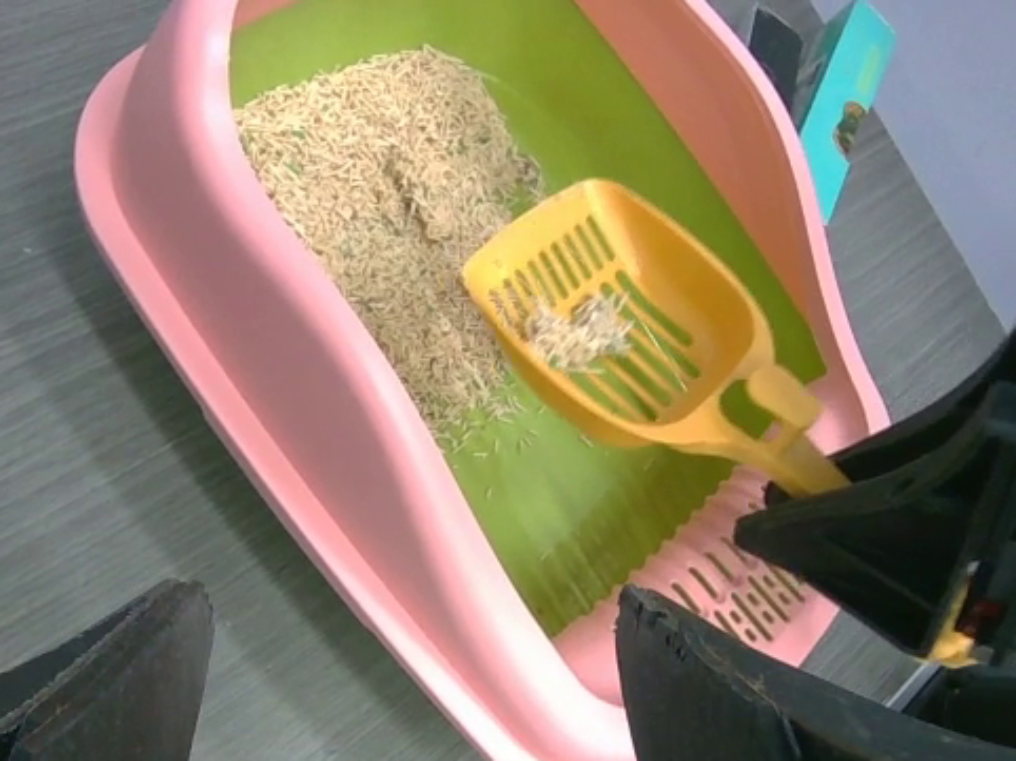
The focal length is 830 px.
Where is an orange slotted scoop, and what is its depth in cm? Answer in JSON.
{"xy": [593, 249], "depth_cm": 34.0}
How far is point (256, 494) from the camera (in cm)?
37.2
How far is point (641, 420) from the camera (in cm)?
32.1
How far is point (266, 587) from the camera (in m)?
0.366
